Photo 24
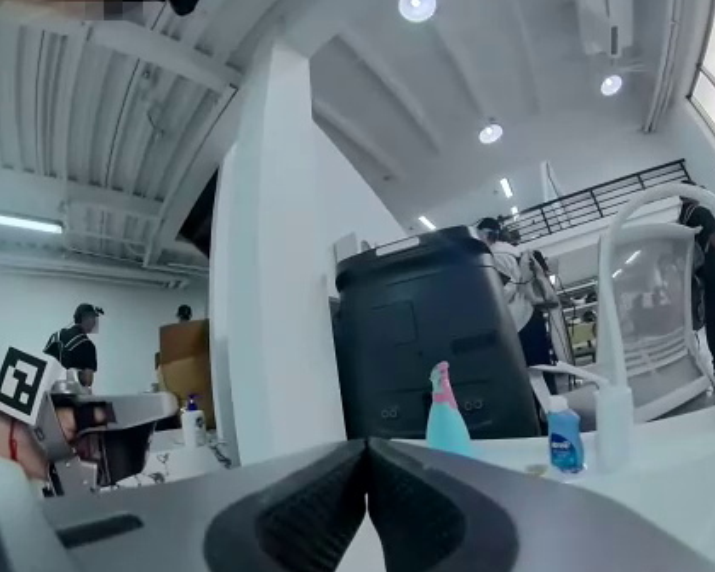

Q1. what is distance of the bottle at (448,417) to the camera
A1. Estimated at 0.37m.

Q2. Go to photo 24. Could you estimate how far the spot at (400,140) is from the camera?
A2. I'd estimate 5.10m.

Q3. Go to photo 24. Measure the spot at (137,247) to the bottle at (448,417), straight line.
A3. ~4.11m

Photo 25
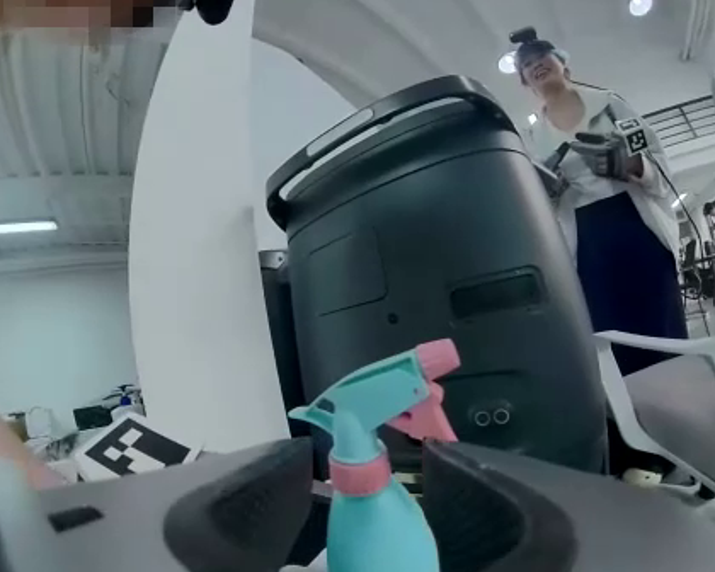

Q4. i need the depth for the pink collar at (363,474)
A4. Around 0.10m.

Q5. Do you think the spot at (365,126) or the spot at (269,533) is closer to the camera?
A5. It's the spot at (269,533).

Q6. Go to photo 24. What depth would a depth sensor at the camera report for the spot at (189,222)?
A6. It's 2.48m away.

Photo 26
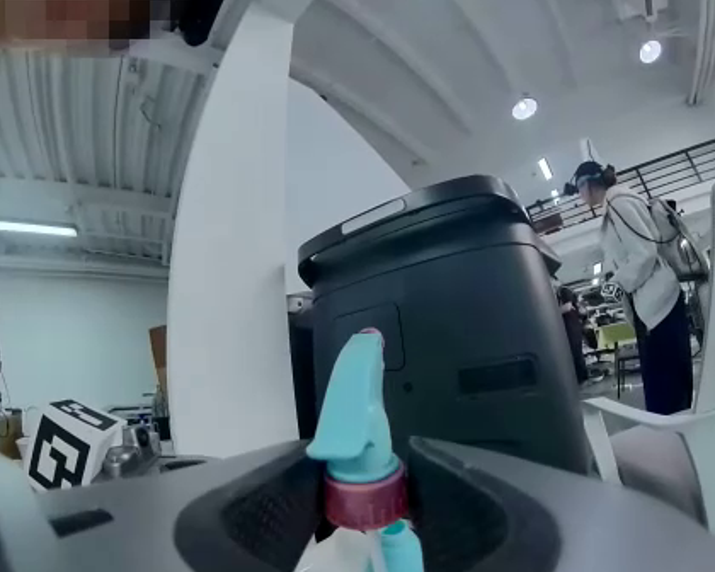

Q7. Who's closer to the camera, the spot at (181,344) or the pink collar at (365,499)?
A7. The pink collar at (365,499) is closest.

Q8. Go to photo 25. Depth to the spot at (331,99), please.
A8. Roughly 2.45m from the viewpoint.

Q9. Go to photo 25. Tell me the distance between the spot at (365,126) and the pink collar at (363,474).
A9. I get 0.41m.

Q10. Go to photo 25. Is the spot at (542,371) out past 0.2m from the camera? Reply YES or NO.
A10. YES

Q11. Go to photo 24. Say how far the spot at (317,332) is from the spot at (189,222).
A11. Straight line: 2.57m.

